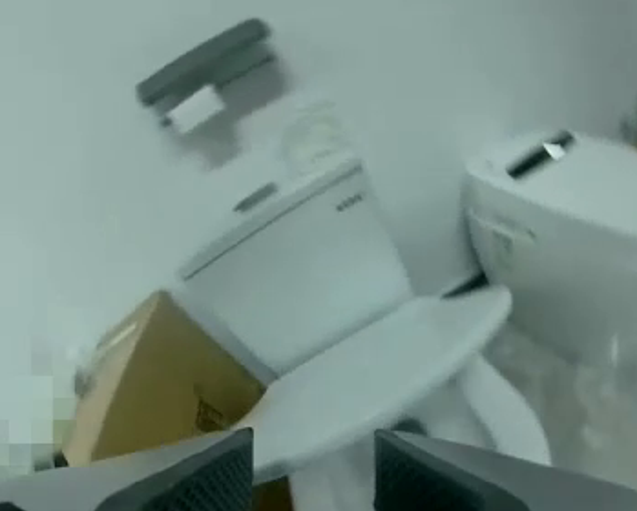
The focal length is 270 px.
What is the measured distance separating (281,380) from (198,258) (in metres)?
0.272

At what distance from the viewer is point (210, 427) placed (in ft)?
1.633

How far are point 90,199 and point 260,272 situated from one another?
50.7 centimetres

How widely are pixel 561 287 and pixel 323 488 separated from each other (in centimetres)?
63.2

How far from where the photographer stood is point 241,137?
0.628 m

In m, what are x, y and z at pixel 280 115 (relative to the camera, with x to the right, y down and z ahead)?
(-0.088, -0.333, 0.631)

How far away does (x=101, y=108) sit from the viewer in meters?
0.510

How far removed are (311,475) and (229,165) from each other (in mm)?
655

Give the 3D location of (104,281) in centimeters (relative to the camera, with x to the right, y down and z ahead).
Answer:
(-58.1, 5.4, 63.5)

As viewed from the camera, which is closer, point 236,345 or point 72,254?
point 72,254

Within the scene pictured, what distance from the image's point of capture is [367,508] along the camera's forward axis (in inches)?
9.93

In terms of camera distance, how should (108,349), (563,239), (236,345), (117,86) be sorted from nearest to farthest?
(563,239), (117,86), (108,349), (236,345)

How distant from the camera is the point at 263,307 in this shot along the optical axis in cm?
47.6

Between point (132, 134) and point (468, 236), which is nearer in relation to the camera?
point (132, 134)

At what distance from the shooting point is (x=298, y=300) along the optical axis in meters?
0.484

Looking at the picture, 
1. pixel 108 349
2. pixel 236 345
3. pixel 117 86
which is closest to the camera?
pixel 117 86

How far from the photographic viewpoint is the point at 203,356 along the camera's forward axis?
66.4 centimetres

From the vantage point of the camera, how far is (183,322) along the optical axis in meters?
0.686

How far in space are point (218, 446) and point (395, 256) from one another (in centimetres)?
46.4

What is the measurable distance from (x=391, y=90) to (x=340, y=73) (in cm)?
13.7

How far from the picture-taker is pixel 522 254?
0.567 meters

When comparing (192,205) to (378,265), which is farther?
(192,205)

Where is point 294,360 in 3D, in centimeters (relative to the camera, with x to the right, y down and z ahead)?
(-4.8, 21.1, 52.6)
